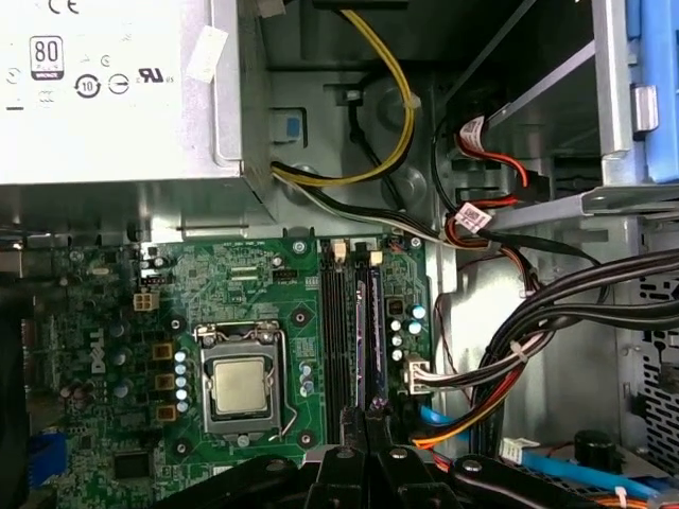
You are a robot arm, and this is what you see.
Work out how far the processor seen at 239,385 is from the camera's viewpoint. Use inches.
The depth of the processor seen at 239,385 is 9.9 inches.
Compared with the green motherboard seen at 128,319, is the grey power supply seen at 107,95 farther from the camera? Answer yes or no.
no
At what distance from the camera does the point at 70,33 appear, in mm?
The depth of the point at 70,33 is 114 millimetres.
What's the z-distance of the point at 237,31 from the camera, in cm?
The range from the camera to the point at 237,31 is 11.8 centimetres.
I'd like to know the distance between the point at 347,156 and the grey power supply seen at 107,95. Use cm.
The vector from the point at 347,156 to the grey power supply seen at 107,95 has a length of 17.5 centimetres.
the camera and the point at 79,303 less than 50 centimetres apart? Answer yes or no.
yes
